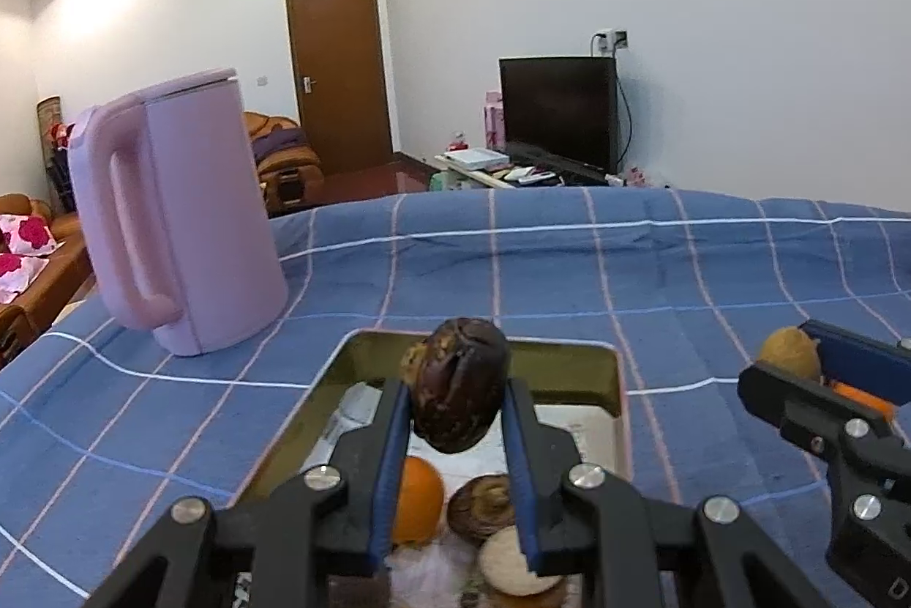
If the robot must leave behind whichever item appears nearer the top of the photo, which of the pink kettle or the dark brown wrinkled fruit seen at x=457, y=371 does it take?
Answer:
the dark brown wrinkled fruit
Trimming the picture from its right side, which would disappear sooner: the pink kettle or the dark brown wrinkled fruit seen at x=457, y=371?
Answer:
the dark brown wrinkled fruit
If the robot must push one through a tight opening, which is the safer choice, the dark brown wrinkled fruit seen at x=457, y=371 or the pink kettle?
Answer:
the dark brown wrinkled fruit
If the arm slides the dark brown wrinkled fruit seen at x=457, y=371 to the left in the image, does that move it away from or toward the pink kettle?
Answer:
toward
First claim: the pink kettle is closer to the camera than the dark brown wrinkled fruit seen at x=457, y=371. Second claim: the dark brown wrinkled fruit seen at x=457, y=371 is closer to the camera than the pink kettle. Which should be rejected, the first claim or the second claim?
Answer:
the first claim
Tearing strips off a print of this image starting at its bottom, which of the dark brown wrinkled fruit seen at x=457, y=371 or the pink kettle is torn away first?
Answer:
the dark brown wrinkled fruit
